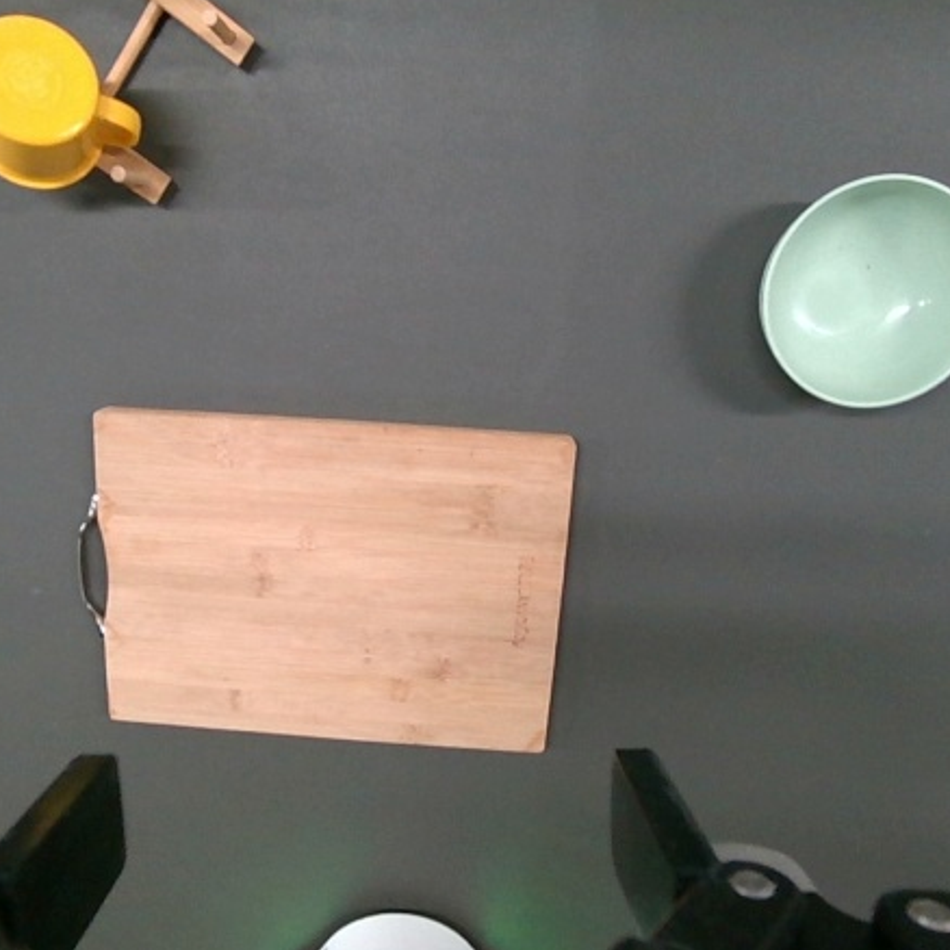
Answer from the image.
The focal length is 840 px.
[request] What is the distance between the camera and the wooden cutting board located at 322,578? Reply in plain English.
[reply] Somewhere near 0.597 m.
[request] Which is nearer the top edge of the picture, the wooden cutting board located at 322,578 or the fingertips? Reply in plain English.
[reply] The wooden cutting board located at 322,578 is closer to the top edge than the fingertips.
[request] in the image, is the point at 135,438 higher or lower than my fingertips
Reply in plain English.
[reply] The point at 135,438 is higher in the image.
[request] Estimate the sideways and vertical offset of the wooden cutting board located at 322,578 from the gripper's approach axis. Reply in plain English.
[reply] The alignment correction needed for the wooden cutting board located at 322,578 in the gripper's frame is 0.062 m to the left and 0.039 m down.
